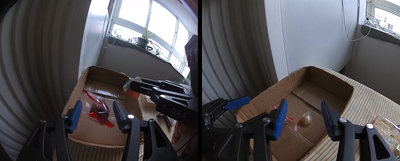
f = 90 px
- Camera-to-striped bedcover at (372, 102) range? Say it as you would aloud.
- twenty-four centimetres
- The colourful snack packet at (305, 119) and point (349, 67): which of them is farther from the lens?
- point (349, 67)
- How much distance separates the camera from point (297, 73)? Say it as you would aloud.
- twenty-eight centimetres
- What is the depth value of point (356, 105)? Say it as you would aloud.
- twenty-four centimetres
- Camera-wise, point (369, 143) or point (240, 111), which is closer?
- point (369, 143)
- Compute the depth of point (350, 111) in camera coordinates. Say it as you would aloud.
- twenty-three centimetres
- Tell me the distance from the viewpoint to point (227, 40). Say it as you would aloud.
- twenty centimetres
